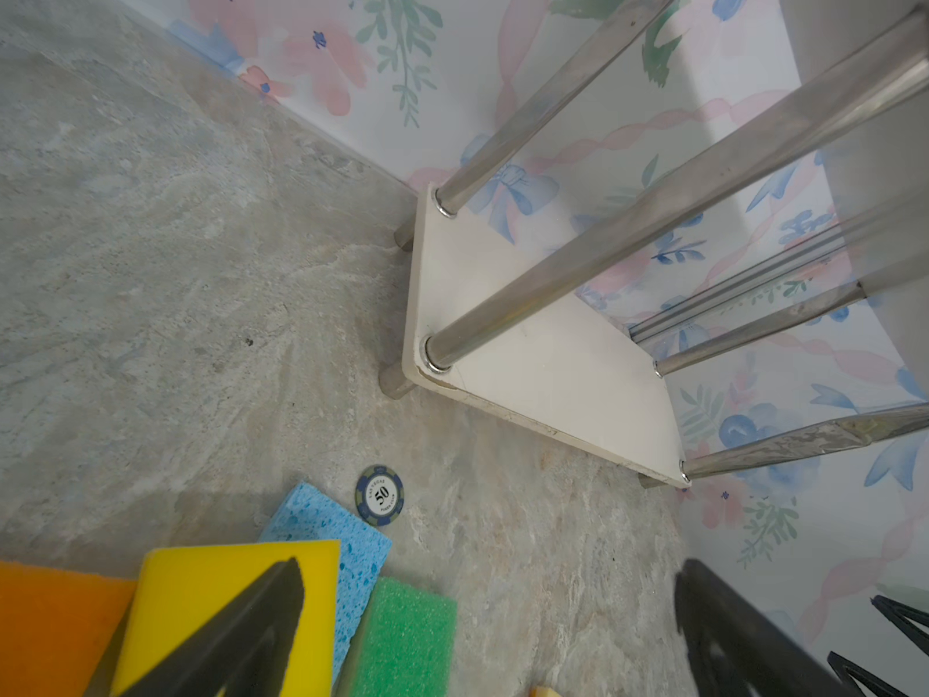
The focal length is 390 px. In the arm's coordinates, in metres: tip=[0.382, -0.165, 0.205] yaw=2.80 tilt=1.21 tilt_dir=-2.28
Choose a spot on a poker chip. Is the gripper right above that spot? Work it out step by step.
Poker chip: at (381, 494)
Spot straight below the gripper: (236, 617)
Error right in the image ≈ 0.073 m
Error up in the image ≈ 0.075 m
Image right, in the arm's axes = (cos(yaw), sin(yaw)) = (cos(2.80), sin(2.80)) = (-0.942, 0.335)
Image up, in the arm's axes = (-sin(yaw), cos(yaw)) = (-0.335, -0.942)
Move = error right × image right + error up × image up = 0.073 × (-0.942, 0.335) + 0.075 × (-0.335, -0.942) = (-0.094, -0.046) m
Target = tip + move = (0.382, -0.165) + (-0.094, -0.046) = (0.288, -0.211) m
Length of the move = √((-0.094)² + (-0.046)²) = 0.105 m
Lined up (within 0.02 m)? 0.105 ≥ 0.02, so no
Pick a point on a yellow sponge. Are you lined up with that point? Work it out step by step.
Yellow sponge: at (180, 574)
Spot straight below the gripper: (236, 617)
Error right in the image ≈ -0.039 m
Error up in the image ≈ 0.013 m
Image right, in the arm's axes = (cos(yaw), sin(yaw)) = (cos(2.80), sin(2.80)) = (-0.942, 0.335)
Image up, in the arm's axes = (-sin(yaw), cos(yaw)) = (-0.335, -0.942)
Move = error right × image right + error up × image up = -0.039 × (-0.942, 0.335) + 0.013 × (-0.335, -0.942) = (0.032, -0.025) m
Target = tip + move = (0.382, -0.165) + (0.032, -0.025) = (0.414, -0.190) m
Length of the move = √(0.032² + (-0.025)²) = 0.041 m
Lined up (within 0.02 m)? 0.041 ≥ 0.02, so no
